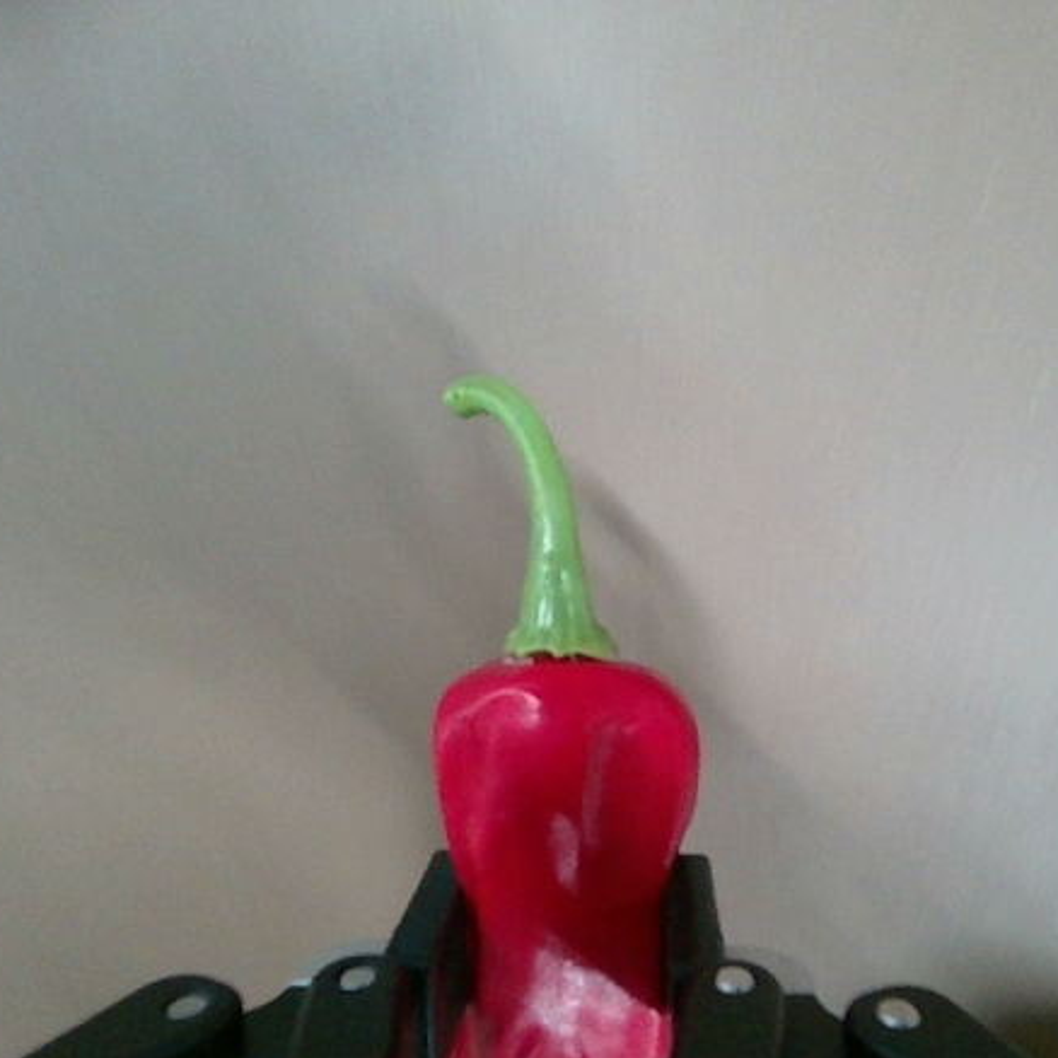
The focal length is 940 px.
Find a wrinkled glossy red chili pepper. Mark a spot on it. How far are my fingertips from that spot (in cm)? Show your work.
Where the fingertips would meet: pixel (569, 944), depth: about 16.4 cm
Wrinkled glossy red chili pepper: pixel (564, 747), depth: about 14.1 cm
Forward = object depth - fingertip depth = 14.1 - 16.4 = -2.3 cm
Right of the fingertips: about 0.1 cm
Down from the fingertips: about -3.9 cm
Total distance = sqrt(forward^2 + right^2 + down^2) = sqrt((-2.3)^2 + 0.1^2 + (-3.9)^2) = 4.5 cm
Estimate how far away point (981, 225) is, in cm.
18.1
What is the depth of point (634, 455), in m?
0.196
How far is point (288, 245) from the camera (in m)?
0.197
